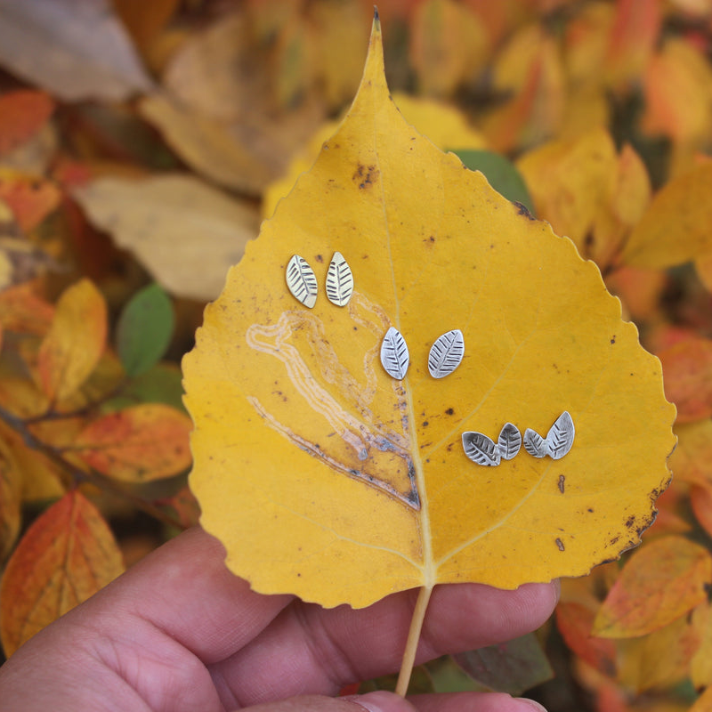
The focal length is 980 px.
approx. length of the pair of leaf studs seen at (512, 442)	1 inch.
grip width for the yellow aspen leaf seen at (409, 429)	4 inches.
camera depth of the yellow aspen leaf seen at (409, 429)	8 inches.
